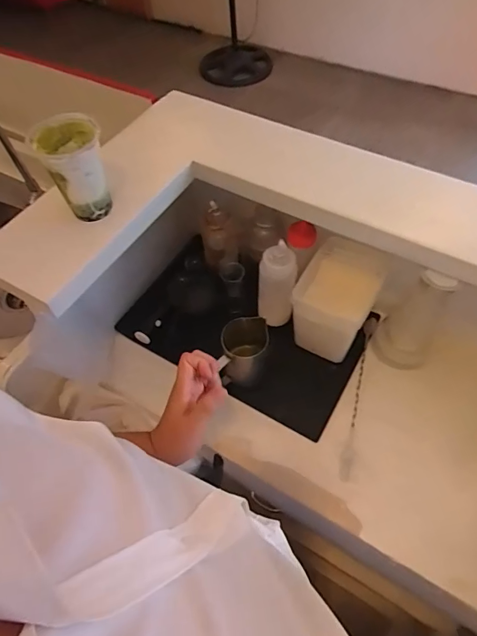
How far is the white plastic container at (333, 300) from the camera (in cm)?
74.9
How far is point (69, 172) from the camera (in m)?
0.532
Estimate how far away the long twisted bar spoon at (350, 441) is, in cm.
74.3
